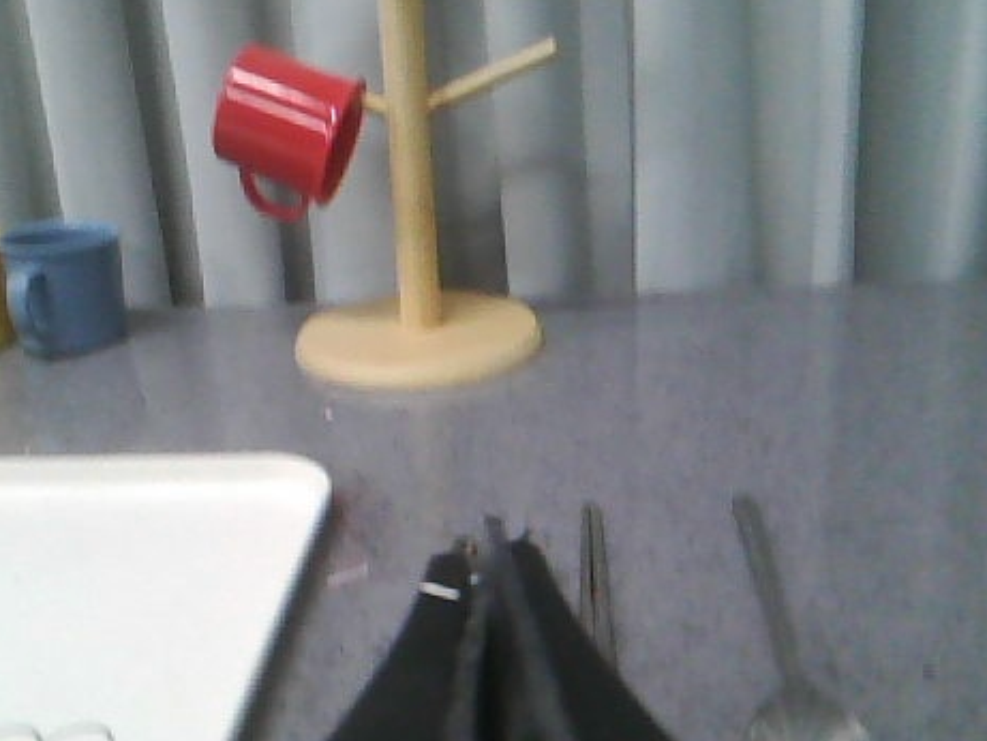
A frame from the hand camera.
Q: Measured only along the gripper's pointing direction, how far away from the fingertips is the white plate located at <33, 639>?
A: 8.1 in from the fingertips.
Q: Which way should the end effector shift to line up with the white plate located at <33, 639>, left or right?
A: Looks like left.
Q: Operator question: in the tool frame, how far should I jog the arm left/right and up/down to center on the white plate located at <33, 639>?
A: Move 6.1 in left and 6.0 in down.
